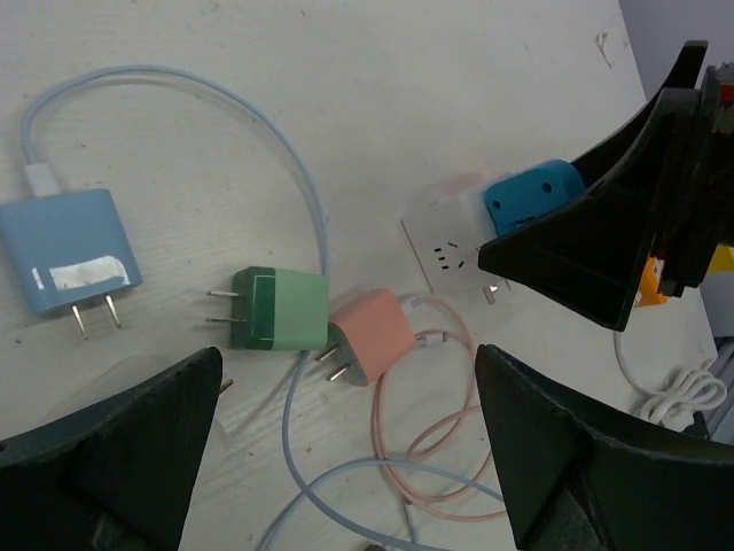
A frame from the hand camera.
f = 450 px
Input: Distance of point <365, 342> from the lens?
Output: approx. 246 mm
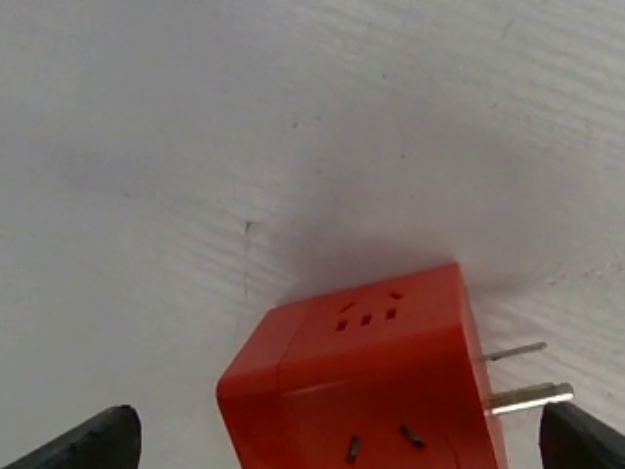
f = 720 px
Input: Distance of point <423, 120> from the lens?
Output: approx. 196 mm
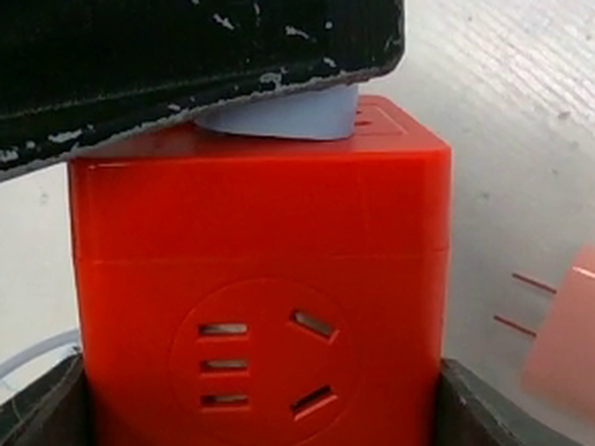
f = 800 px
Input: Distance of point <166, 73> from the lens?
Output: approx. 108 mm
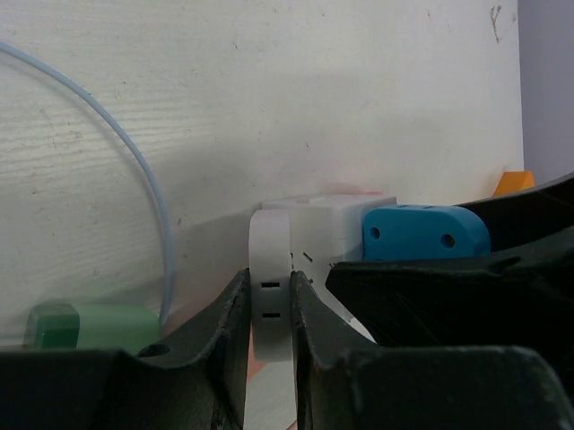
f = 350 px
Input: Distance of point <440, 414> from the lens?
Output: approx. 30 mm
